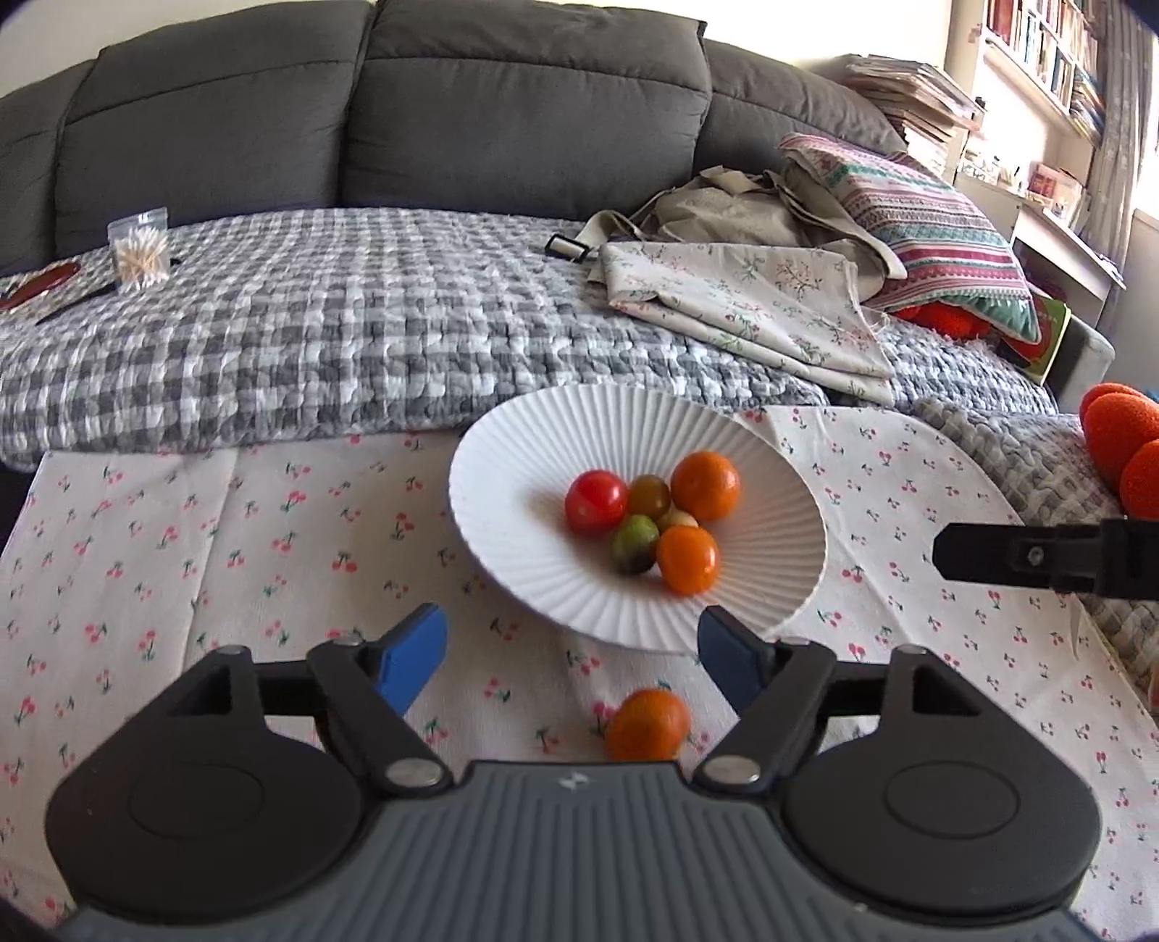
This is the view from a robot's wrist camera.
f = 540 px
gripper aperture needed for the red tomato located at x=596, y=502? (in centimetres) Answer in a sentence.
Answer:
The true width of the red tomato located at x=596, y=502 is 3.5 centimetres.
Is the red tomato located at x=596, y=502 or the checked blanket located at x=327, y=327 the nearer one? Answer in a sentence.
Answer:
Comparing the red tomato located at x=596, y=502 and the checked blanket located at x=327, y=327, the smaller distance from the camera belongs to the red tomato.
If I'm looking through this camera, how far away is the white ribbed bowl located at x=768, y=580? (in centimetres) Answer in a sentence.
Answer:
In camera coordinates, the white ribbed bowl located at x=768, y=580 has a depth of 27.1 centimetres.
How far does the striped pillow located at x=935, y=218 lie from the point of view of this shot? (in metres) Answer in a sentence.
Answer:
The distance between the lens and the striped pillow located at x=935, y=218 is 0.563 metres.
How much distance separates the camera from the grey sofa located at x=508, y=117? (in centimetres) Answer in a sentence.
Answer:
The grey sofa located at x=508, y=117 sits 68.1 centimetres from the camera.
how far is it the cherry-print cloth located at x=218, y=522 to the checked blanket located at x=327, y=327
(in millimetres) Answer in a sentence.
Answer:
The distance from the cherry-print cloth located at x=218, y=522 to the checked blanket located at x=327, y=327 is 166 millimetres.
